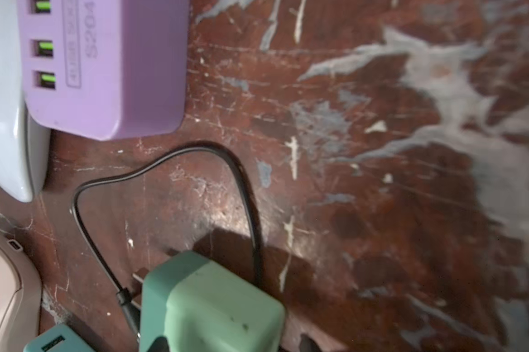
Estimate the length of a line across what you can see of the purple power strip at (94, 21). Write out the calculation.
Physical size ≈ 5.7 cm
Edges: (19, 21), (188, 21)
Size in the image = 188 - 19 = 169 px
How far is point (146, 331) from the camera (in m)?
0.111
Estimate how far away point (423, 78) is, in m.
0.078
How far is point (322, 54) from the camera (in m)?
0.088
